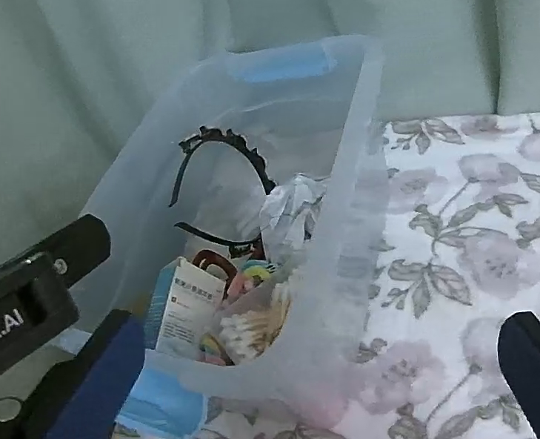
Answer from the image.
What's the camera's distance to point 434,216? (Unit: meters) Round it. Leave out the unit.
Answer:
0.41
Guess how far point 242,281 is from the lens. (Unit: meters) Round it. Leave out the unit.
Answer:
0.33
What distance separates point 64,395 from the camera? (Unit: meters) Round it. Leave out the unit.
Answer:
0.08
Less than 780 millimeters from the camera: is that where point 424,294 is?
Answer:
yes
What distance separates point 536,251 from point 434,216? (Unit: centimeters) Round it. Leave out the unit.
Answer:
11
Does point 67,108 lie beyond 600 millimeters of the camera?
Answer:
no
